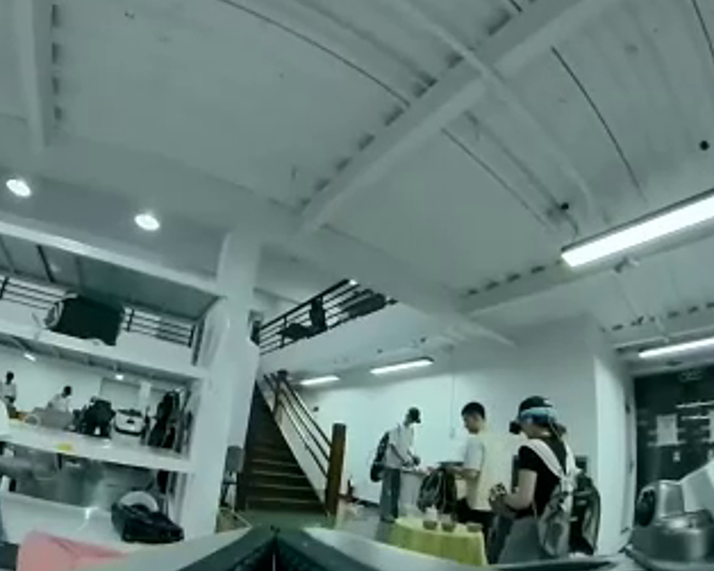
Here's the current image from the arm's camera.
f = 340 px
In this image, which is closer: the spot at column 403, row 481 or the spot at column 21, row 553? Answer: The spot at column 21, row 553
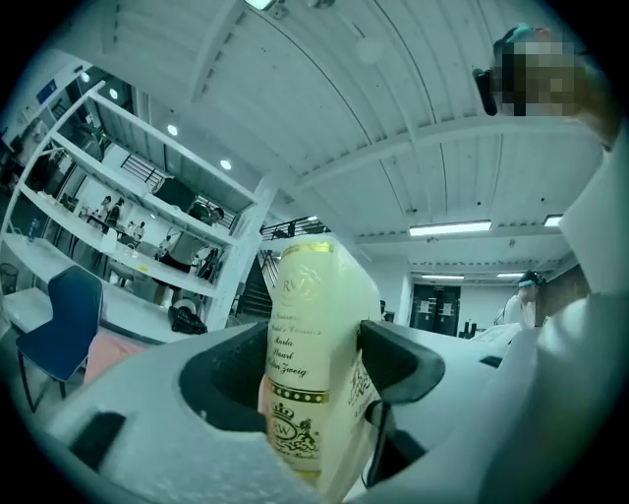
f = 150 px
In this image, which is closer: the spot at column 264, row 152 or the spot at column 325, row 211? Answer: The spot at column 264, row 152
